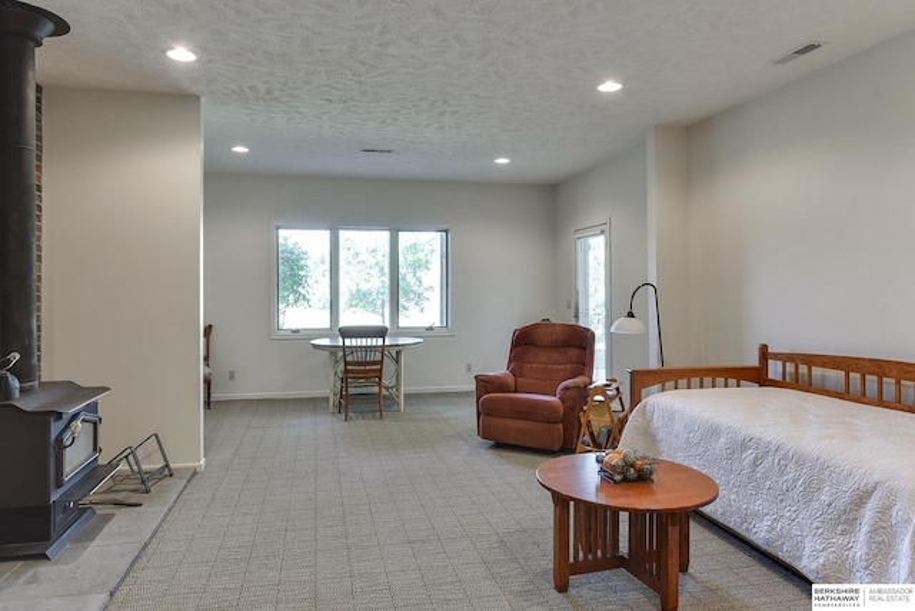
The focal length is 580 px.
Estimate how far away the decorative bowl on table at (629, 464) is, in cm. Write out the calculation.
Opposite edges: (597, 467), (656, 464)
Real span ≈ 24.0 cm
Apparent span = √((656 − 597)² + (467 − 464)²) = 59 px
Depth = focal length × real span / apparent span = 580 × 24.0 / 59 = 235.9 cm
